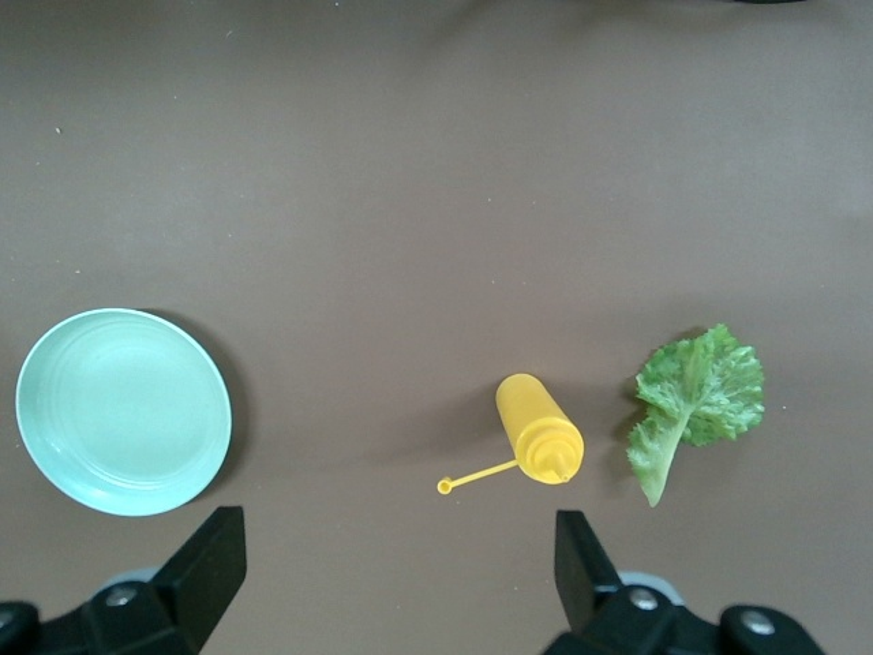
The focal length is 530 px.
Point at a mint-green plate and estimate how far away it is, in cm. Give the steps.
Location: (123, 403)
Opposite edges: (17, 412), (229, 412)
Apparent size = 229 - 17 = 212 px
True size ~ 19.7 cm
Depth = focal length * true size / apparent size = 530 * 19.7 / 212 = 49.2 cm
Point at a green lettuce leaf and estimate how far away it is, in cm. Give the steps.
Location: (701, 385)
Opposite edges: (628, 449), (753, 351)
Apparent size = sqrt((753 - 628)**2 + (449 - 351)**2) = 159 px
True size ~ 14.9 cm
Depth = focal length * true size / apparent size = 530 * 14.9 / 159 = 49.7 cm
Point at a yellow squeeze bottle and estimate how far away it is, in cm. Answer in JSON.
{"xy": [547, 442], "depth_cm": 36.0}
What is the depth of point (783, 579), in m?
0.531
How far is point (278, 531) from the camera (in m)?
0.526
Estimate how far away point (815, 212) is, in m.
0.480
